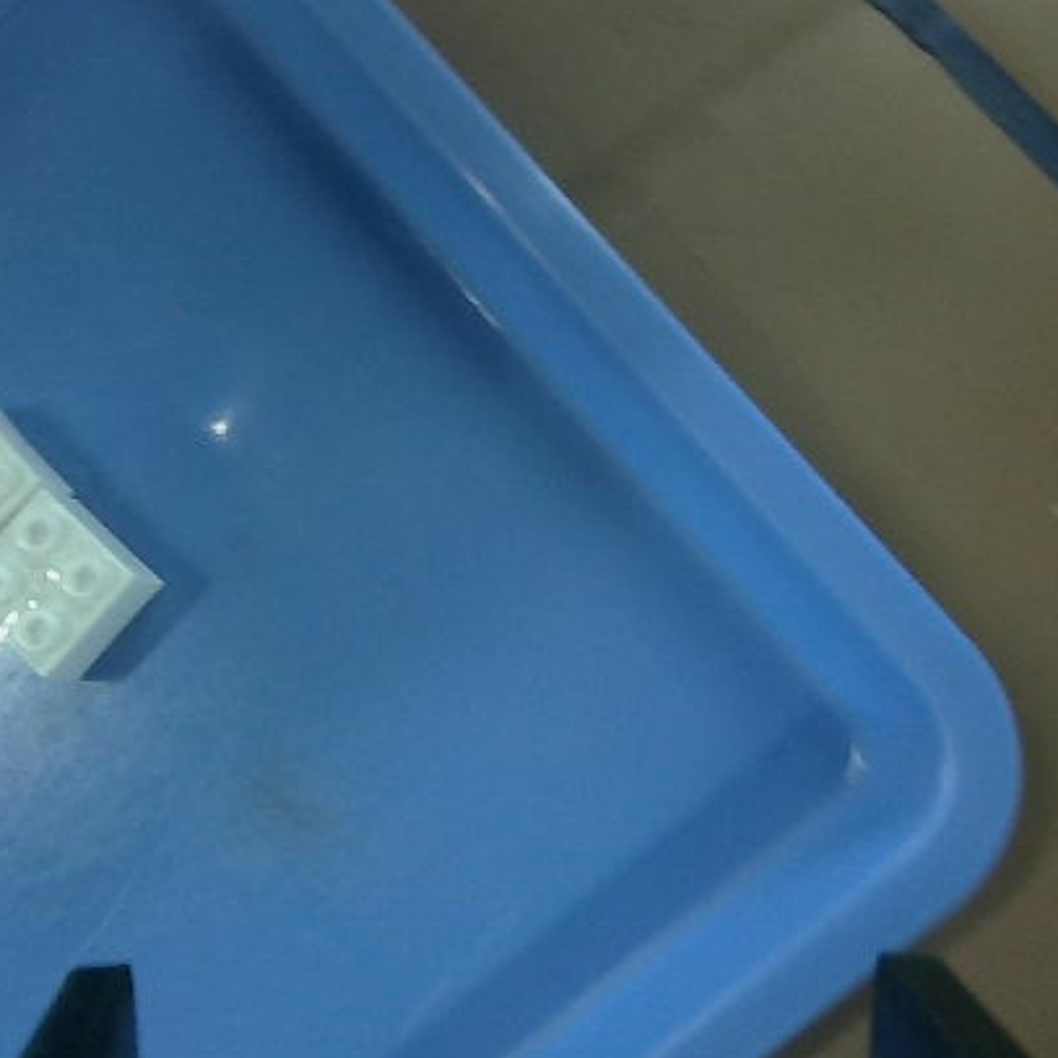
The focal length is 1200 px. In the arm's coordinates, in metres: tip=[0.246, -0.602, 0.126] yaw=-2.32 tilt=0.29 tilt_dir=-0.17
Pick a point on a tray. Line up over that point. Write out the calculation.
Tray: pixel (526, 747)
Spot straight below the gripper: (548, 878)
Gap right in the image ≈ -0.005 m
Gap up in the image ≈ 0.030 m
Image right, in the arm's axes = (cos(yaw), sin(yaw)) = (cos(-2.32), sin(-2.32)) = (-0.681, -0.732)
Image up, in the arm's axes = (-sin(yaw), cos(yaw)) = (0.732, -0.681)
Move = gap right × image right + gap up × image up = -0.005 × (-0.681, -0.732) + 0.030 × (0.732, -0.681) = (0.025, -0.017) m
Target = tip + move = (0.246, -0.602) + (0.025, -0.017) = (0.271, -0.619) m
Distance to move = √(0.025² + (-0.017)²) = 0.030 m
Lined up to begin with (within 0.02 m)? 0.030 ≥ 0.02, so no
